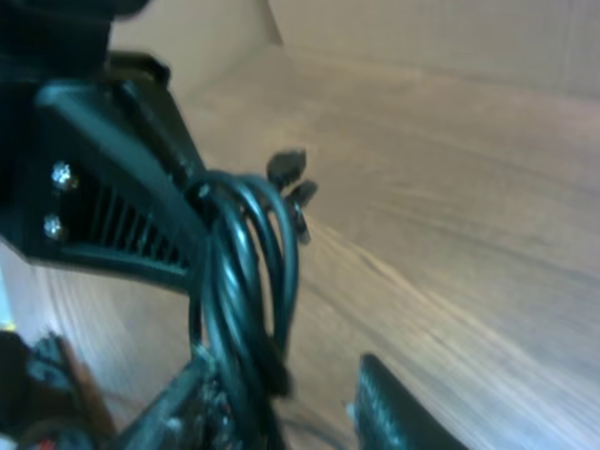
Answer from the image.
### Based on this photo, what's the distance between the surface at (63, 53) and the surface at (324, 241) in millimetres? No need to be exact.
428 millimetres

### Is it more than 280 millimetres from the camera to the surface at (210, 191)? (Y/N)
N

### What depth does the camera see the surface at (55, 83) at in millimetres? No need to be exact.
116 millimetres

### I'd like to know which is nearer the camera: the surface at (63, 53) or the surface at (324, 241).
the surface at (63, 53)

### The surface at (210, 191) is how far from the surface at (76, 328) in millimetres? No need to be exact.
569 millimetres

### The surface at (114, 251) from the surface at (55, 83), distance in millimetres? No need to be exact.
55 millimetres

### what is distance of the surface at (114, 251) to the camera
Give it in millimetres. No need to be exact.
138 millimetres

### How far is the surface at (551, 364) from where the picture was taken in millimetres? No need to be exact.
355 millimetres

